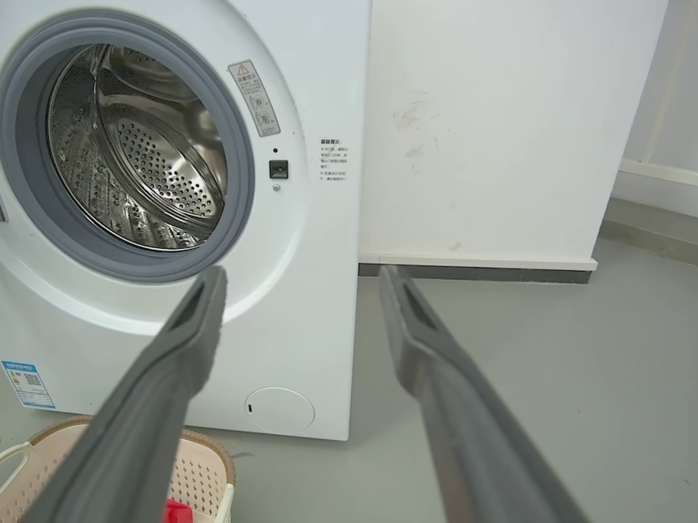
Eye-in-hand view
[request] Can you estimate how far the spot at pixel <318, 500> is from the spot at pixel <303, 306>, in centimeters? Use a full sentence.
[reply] The actual distance between the spot at pixel <303, 306> and the spot at pixel <318, 500> is close to 31 centimeters.
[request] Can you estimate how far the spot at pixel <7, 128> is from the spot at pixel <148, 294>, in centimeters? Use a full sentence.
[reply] The actual distance between the spot at pixel <148, 294> and the spot at pixel <7, 128> is close to 28 centimeters.
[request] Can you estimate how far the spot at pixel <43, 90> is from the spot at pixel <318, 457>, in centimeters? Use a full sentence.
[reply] The actual distance between the spot at pixel <318, 457> and the spot at pixel <43, 90> is close to 68 centimeters.
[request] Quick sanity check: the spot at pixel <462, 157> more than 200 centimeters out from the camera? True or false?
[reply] False
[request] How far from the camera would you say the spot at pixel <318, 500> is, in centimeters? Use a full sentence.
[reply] From the viewpoint of this photo, the spot at pixel <318, 500> is 60 centimeters away.
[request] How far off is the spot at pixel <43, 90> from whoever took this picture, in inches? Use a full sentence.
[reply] Seen from the camera, the spot at pixel <43, 90> lies at a depth of 18 inches.
